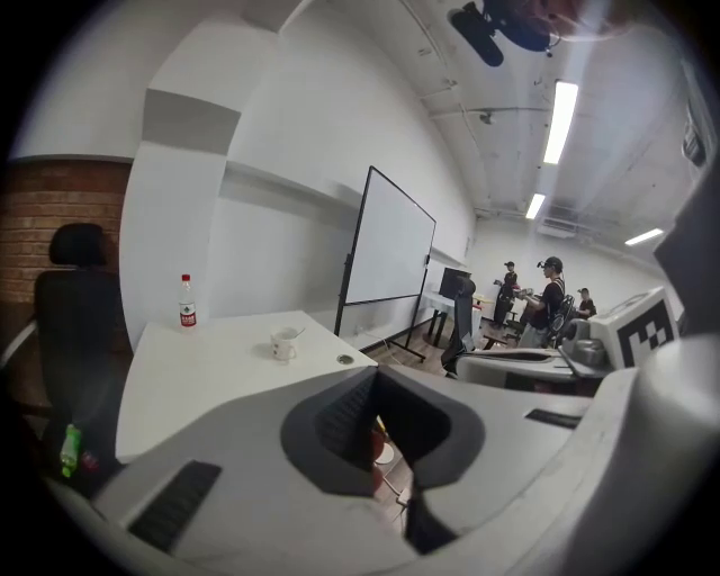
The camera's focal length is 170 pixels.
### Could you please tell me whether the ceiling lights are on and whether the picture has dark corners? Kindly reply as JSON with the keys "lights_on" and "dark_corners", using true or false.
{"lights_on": true, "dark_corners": true}

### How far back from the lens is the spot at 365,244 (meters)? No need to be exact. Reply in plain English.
The spot at 365,244 is at a depth of 1.1 m.

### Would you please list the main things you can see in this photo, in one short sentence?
I can see a white table with a mug and a bottle, a whiteboard, a black chair, ceiling lights, some people and part of a grey gripper.

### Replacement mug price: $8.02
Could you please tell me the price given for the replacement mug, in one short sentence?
The replacement mug is priced at $8.02.

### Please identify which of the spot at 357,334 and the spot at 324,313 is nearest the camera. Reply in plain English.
Of the spot at 357,334 and the spot at 324,313, nearest the camera position is the spot at 324,313.

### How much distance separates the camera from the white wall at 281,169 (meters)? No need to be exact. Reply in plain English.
The range from the camera to the white wall at 281,169 is 0.8 m.

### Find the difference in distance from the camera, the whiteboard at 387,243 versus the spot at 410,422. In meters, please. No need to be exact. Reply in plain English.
The whiteboard at 387,243 is more remote from the camera than the spot at 410,422 by 1.2 m.

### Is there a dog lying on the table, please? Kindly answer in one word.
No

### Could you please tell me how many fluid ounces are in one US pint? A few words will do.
16 US fluid ounces

